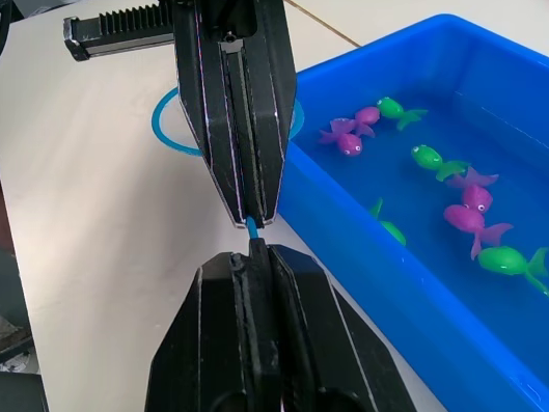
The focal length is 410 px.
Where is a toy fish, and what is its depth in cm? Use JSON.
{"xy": [427, 157], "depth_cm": 28.1}
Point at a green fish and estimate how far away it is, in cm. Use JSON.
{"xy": [508, 261], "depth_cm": 22.1}
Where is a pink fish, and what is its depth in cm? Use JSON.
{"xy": [366, 117], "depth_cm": 30.6}
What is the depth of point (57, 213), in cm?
33.1
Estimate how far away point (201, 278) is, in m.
0.08
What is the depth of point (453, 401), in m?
0.20
